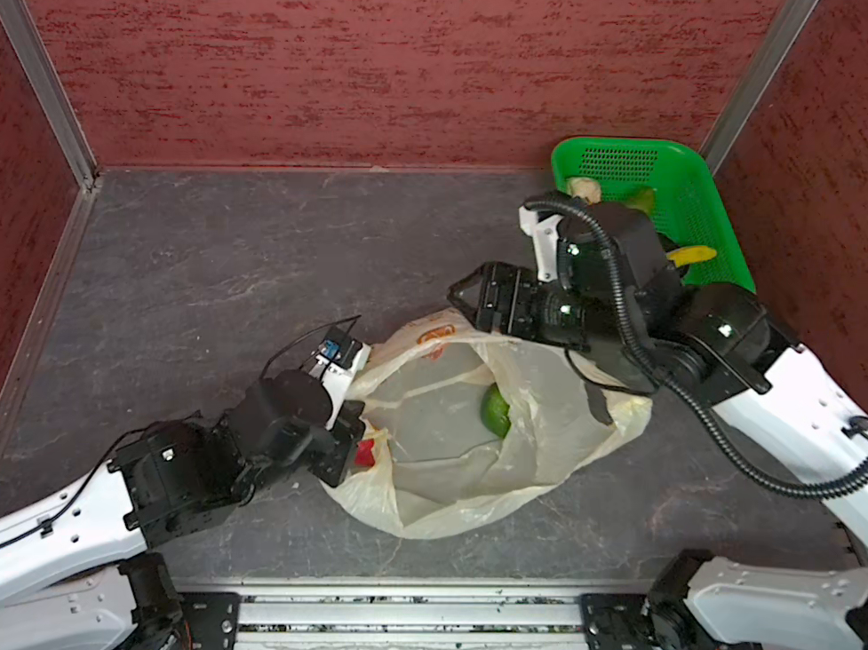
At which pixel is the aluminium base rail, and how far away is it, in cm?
(505, 629), 76.6 cm
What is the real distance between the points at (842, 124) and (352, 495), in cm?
85.7
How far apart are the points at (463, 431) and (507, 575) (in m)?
0.187
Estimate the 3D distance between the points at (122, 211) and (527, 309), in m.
0.842
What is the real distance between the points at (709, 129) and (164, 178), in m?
1.033
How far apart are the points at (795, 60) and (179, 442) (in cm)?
107.5
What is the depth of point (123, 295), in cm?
105.6
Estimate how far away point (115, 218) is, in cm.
116.9
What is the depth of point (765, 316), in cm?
46.0
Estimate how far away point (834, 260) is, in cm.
92.6
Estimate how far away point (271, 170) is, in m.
1.243
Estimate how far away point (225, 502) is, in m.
0.511
